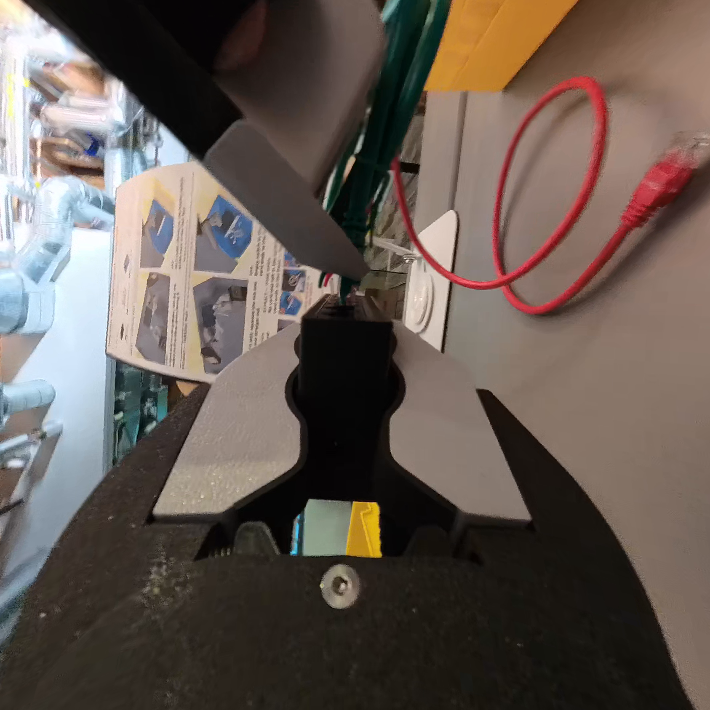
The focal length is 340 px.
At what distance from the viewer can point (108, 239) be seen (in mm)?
2450

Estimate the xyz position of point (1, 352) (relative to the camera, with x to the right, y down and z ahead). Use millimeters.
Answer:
(-2637, -30, 2440)

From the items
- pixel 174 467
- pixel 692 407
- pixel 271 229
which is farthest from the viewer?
pixel 692 407

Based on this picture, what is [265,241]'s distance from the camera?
41.0 centimetres

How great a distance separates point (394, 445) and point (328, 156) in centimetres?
7.6

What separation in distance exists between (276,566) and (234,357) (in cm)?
40.7

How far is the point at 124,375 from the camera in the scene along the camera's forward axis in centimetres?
333.7

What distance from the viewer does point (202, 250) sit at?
0.430m

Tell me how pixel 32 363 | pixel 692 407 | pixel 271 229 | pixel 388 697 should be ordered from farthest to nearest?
pixel 32 363 > pixel 692 407 > pixel 271 229 > pixel 388 697

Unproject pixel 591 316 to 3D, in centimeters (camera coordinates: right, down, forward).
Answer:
(13.9, -2.4, 20.4)

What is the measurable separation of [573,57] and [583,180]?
97 millimetres

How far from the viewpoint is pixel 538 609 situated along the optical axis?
49mm

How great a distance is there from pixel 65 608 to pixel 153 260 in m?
0.513

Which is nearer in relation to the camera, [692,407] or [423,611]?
[423,611]

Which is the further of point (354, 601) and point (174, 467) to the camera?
point (174, 467)

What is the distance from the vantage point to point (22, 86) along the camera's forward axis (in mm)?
2058

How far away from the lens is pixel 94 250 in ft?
8.008

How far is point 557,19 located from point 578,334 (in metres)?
0.234

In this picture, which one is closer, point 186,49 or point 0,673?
point 0,673

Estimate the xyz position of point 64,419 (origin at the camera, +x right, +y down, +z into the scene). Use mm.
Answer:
(-2248, 483, 2554)

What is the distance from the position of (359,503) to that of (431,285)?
286mm

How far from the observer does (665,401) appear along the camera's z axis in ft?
0.529

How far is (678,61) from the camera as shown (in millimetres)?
165
